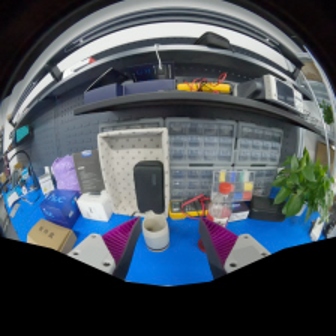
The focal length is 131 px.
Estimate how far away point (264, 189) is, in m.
0.672
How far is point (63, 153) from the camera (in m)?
0.952
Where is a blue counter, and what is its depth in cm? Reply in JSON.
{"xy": [173, 258], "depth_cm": 42.6}
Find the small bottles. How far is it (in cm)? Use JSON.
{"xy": [219, 210], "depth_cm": 38.8}
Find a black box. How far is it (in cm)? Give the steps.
Pixel: (149, 186)
Endpoints: (136, 188), (163, 186)
Apparent span = sqrt((163 - 136)**2 + (188 - 186)**2) = 27 px
Actual span ~ 13.0 cm
Depth = focal length * actual span / apparent span = 131 * 13.0 / 27 = 63.1 cm
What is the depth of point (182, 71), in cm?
63.7
